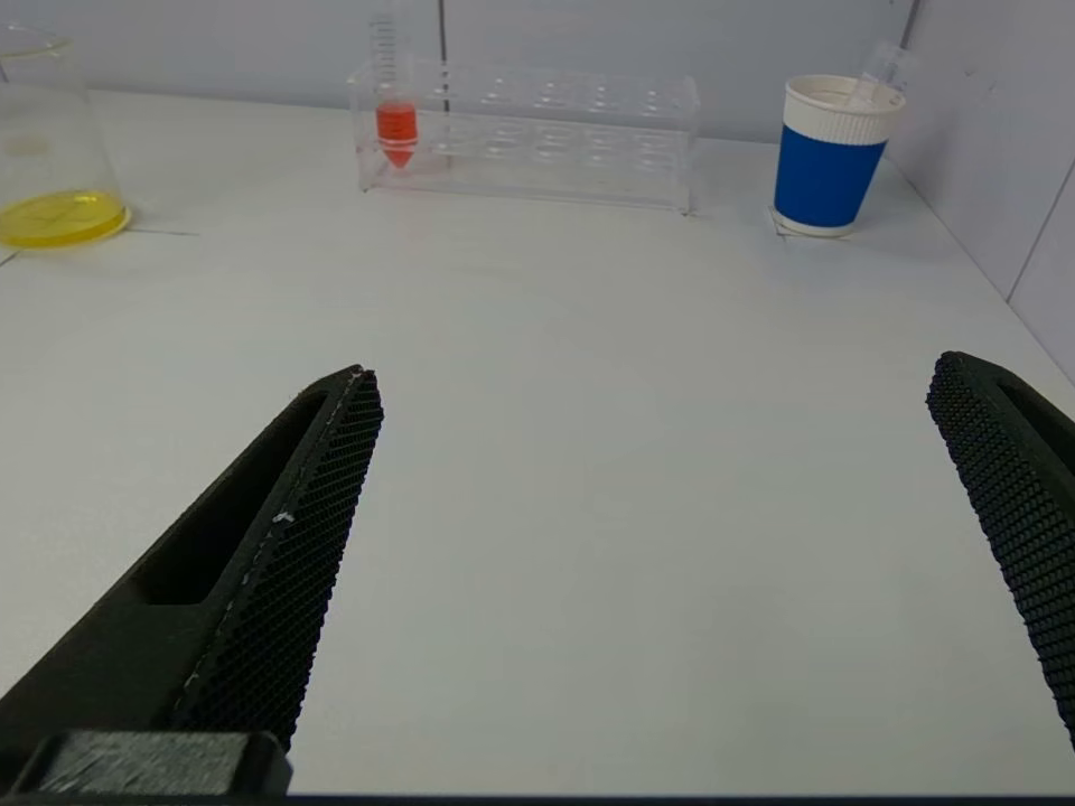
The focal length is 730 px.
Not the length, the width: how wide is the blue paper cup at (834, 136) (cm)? 6.3 cm
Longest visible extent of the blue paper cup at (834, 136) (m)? 0.110 m
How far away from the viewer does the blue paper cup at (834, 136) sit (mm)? 459 mm
